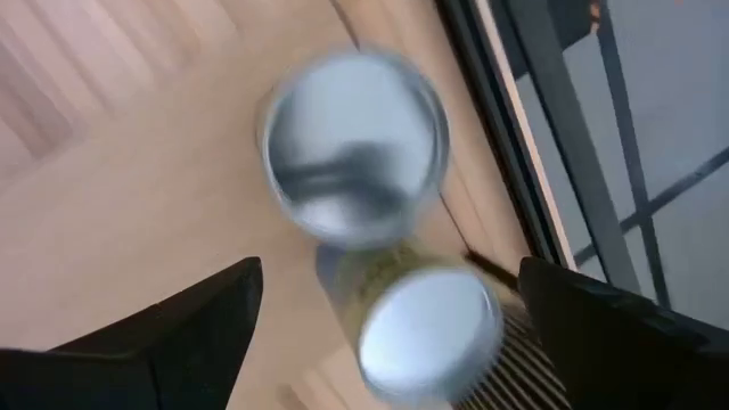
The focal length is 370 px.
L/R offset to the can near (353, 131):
left by 0.6 in
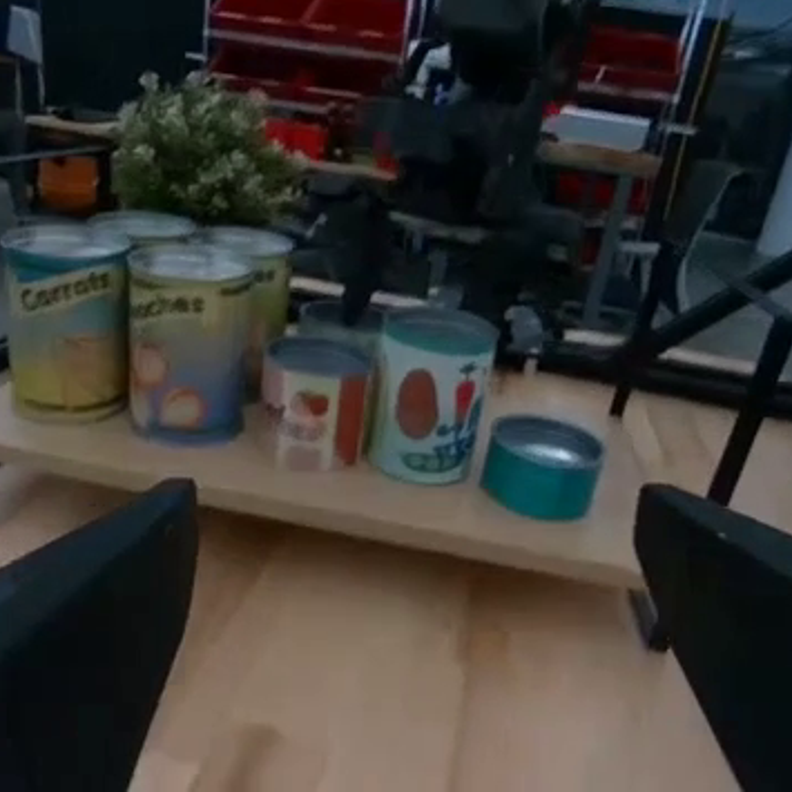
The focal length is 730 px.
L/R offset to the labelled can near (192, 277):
left by 4.0 in
